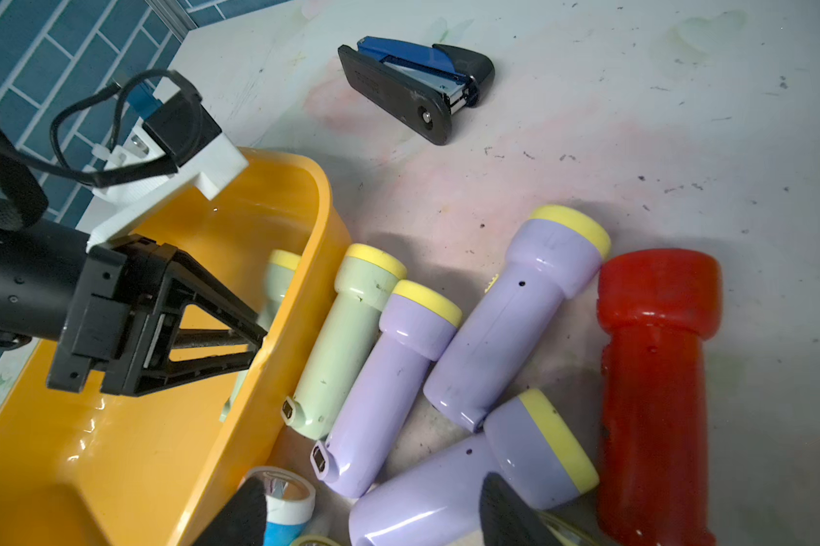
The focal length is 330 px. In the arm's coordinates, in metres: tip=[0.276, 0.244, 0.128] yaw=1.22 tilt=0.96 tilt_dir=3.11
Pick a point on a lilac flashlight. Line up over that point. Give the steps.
Lilac flashlight: pixel (448, 493)
Where the gripper would land: (435, 477)
Gap right in the image ≈ 0.006 m
Gap up in the image ≈ -0.006 m
Image right, in the arm's axes = (cos(yaw), sin(yaw)) = (cos(1.22), sin(1.22)) = (0.344, 0.939)
Image up, in the arm's axes = (-sin(yaw), cos(yaw)) = (-0.939, 0.344)
Move = gap right × image right + gap up × image up = 0.006 × (0.344, 0.939) + (-0.006) × (-0.939, 0.344) = (0.008, 0.004) m
New position = tip + move = (0.276, 0.244) + (0.008, 0.004) = (0.284, 0.248) m
Length of the move = √(0.008² + 0.004²) = 0.009 m
Lined up to begin with (within 0.02 m)? 0.009 < 0.02, so yes
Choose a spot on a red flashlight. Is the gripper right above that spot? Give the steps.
Red flashlight: pixel (654, 403)
Where the gripper would land: (435, 477)
Gap right in the image ≈ 0.098 m
Gap up in the image ≈ 0.028 m
Image right, in the arm's axes = (cos(yaw), sin(yaw)) = (cos(1.22), sin(1.22)) = (0.344, 0.939)
Image up, in the arm's axes = (-sin(yaw), cos(yaw)) = (-0.939, 0.344)
Move = gap right × image right + gap up × image up = 0.098 × (0.344, 0.939) + 0.028 × (-0.939, 0.344) = (0.007, 0.102) m
New position = tip + move = (0.276, 0.244) + (0.007, 0.102) = (0.283, 0.346) m
Length of the move = √(0.007² + 0.102²) = 0.102 m
Lined up (within 0.02 m)? 0.102 ≥ 0.02, so no
